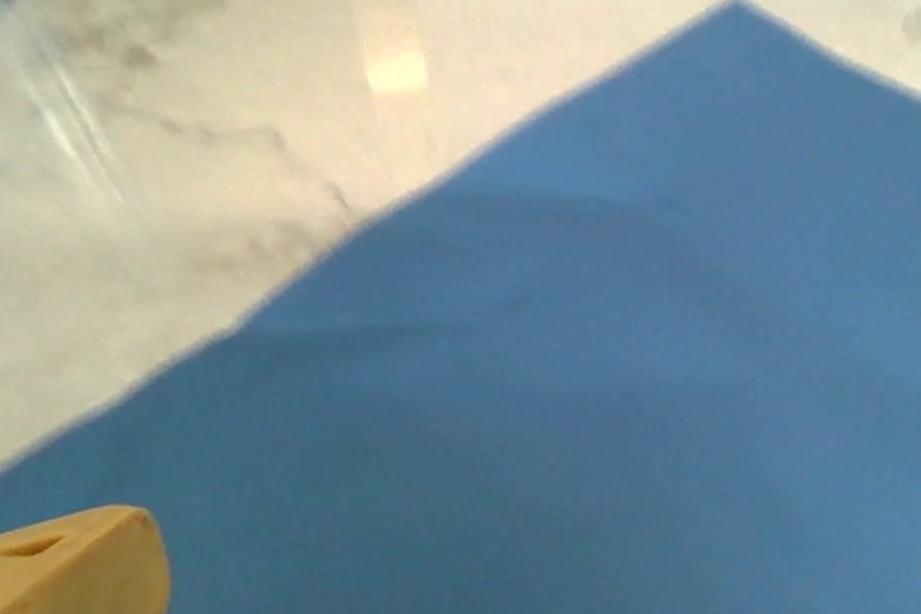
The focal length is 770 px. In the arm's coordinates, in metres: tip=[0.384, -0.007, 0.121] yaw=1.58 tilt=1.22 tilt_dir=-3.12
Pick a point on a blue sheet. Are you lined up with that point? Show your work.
Blue sheet: pixel (599, 443)
Going straight down, the gripper lands: below the image
Error right in the image ≈ 0.015 m
Error up in the image ≈ 0.073 m
Image right, in the arm's axes = (cos(yaw), sin(yaw)) = (cos(1.58), sin(1.58)) = (-0.009, 1.000)
Image up, in the arm's axes = (-sin(yaw), cos(yaw)) = (-1.000, -0.009)
Move = error right × image right + error up × image up = 0.015 × (-0.009, 1.000) + 0.073 × (-1.000, -0.009) = (-0.073, 0.014) m
Target = tip + move = (0.384, -0.007) + (-0.073, 0.014) = (0.311, 0.007) m
Length of the move = √((-0.073)² + 0.014²) = 0.074 m
Lined up (within 0.02 m)? 0.074 ≥ 0.02, so no
